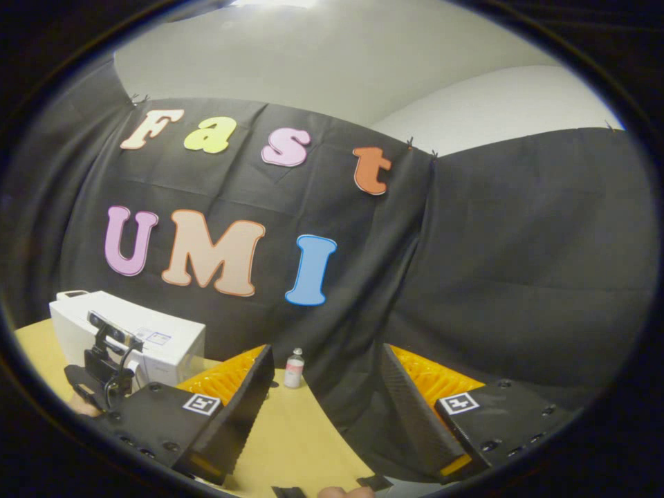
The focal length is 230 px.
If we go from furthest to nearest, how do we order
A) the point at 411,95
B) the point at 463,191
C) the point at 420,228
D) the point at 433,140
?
the point at 411,95 > the point at 433,140 > the point at 420,228 > the point at 463,191

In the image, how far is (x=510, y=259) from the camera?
1.860ft

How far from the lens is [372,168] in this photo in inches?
39.61

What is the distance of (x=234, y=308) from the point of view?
0.77 metres

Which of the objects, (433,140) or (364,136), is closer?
(364,136)

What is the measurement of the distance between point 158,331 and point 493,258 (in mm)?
1092

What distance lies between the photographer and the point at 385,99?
1.91m

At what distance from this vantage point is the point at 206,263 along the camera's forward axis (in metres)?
0.73

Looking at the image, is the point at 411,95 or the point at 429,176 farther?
the point at 411,95

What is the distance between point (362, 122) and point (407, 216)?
2254 mm

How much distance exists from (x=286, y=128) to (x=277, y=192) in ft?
1.30

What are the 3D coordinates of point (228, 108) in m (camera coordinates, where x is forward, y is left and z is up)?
(0.801, 0.523, 0.817)

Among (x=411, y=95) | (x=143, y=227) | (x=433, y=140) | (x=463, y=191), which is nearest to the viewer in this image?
(x=143, y=227)

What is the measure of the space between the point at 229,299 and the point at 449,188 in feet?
3.69

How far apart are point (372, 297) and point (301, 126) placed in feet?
3.24

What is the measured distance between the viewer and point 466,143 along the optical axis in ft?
3.49

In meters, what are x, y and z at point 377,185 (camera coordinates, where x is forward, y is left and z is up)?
(1.003, -0.221, 0.348)

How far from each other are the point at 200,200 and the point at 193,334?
22.27 inches

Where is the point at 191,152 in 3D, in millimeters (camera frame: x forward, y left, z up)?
(732, 614, 485)

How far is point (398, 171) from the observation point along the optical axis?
1044mm

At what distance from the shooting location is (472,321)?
1.991ft

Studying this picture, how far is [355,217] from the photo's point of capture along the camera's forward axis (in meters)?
0.97

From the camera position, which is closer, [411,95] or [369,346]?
[369,346]
